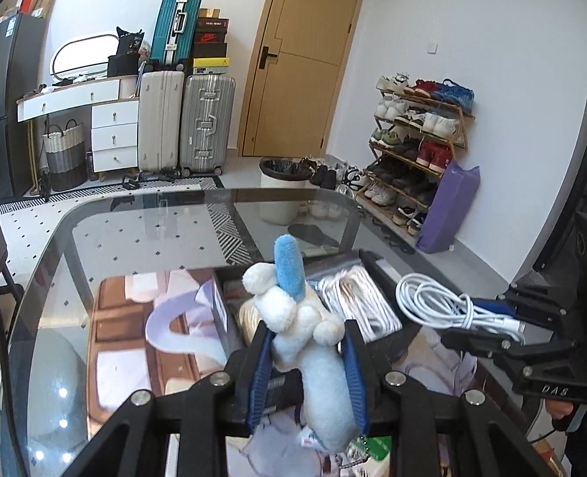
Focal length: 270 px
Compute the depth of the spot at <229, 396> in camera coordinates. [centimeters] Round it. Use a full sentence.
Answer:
Looking through the camera, the spot at <229, 396> is about 7 cm away.
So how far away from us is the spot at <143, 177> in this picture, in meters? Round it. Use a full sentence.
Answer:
The estimated depth of the spot at <143, 177> from the camera is 1.65 m.
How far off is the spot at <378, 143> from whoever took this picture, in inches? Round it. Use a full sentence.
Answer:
The spot at <378, 143> is at a depth of 68 in.
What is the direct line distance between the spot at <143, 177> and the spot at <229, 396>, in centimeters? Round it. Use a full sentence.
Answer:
The estimated distance from the spot at <229, 396> to the spot at <143, 177> is 195 cm.
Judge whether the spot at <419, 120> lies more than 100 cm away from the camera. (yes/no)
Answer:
Yes
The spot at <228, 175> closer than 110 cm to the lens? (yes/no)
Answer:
No
